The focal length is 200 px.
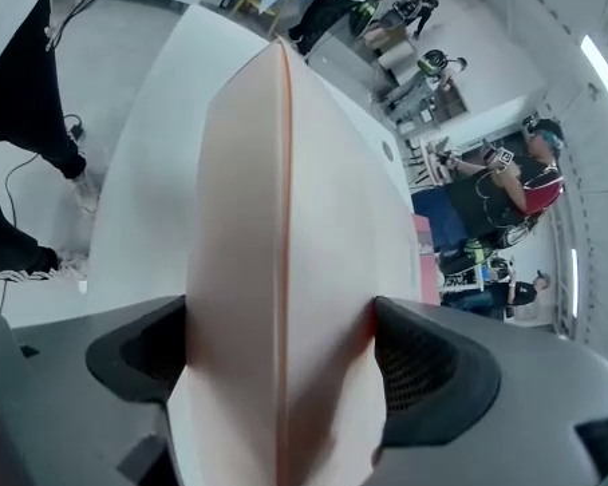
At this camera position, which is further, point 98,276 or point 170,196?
point 170,196

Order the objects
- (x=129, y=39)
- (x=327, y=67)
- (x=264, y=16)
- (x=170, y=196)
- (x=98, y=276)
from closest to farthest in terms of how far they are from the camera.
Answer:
1. (x=98, y=276)
2. (x=170, y=196)
3. (x=129, y=39)
4. (x=264, y=16)
5. (x=327, y=67)

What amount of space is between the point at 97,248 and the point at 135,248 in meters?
0.03

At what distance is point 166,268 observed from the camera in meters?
0.15

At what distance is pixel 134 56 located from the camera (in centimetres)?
57.8

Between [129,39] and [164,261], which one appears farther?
[129,39]

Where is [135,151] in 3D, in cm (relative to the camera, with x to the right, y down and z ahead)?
(-14.1, -7.1, 12.3)

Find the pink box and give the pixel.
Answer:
(281, 198)

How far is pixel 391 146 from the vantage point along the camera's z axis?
526 millimetres

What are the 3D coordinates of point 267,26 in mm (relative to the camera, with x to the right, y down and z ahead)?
(-309, -2131, 1267)

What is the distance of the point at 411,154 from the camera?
11.500 feet

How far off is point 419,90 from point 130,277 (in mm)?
3707

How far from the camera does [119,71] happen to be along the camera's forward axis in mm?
548

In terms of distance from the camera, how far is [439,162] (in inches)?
55.35

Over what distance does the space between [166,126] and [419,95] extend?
3.65 metres

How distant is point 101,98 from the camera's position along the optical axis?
52.3 centimetres

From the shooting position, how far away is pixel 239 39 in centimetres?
18.7

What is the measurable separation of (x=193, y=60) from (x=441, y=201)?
4.450ft

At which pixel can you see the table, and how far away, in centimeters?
(166,118), 13.9 centimeters
